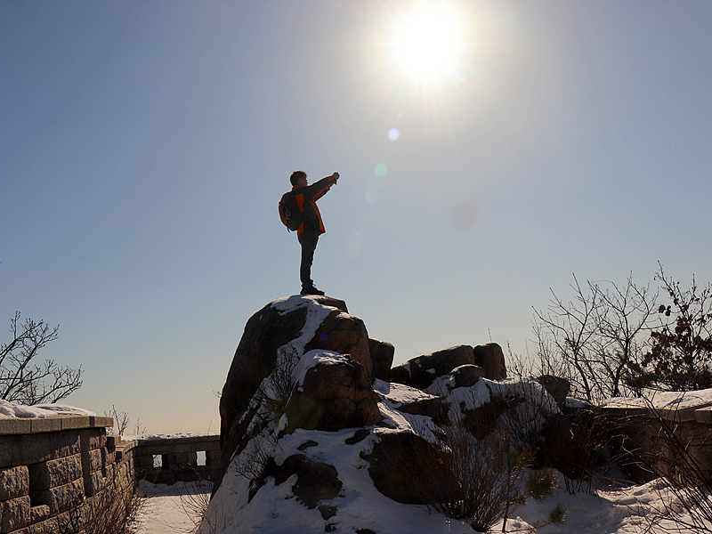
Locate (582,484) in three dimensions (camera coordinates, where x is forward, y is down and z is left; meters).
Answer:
(7.66, 3.27, -3.40)

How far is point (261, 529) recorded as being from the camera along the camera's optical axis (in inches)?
197

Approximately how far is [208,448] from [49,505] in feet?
26.7

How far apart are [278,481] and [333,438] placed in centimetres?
81

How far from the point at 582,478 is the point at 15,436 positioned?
7.52 meters

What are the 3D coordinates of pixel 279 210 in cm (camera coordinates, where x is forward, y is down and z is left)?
(1057, -117, 159)

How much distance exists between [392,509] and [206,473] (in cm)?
966

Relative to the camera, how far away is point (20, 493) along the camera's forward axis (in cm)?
529

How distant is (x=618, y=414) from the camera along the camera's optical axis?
8.78 meters

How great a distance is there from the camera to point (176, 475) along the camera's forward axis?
43.3 feet

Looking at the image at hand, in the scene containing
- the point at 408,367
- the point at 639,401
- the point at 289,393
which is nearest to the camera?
the point at 289,393

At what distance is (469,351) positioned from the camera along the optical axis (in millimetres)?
11355

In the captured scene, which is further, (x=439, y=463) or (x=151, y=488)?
(x=151, y=488)

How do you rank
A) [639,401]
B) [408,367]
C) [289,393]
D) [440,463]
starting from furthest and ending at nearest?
[408,367] > [639,401] > [289,393] > [440,463]

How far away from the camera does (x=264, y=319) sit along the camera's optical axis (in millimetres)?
9458

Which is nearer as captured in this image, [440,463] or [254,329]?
[440,463]

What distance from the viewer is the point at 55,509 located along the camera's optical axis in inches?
229

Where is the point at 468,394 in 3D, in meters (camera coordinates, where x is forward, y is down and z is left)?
(9.57, 2.41, -2.11)

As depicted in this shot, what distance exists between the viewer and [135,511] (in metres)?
8.22

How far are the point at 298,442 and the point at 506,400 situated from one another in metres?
4.76

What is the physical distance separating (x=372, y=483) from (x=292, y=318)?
3948 mm

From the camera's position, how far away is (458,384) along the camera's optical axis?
10.0 metres

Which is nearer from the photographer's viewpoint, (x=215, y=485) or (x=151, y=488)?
(x=215, y=485)
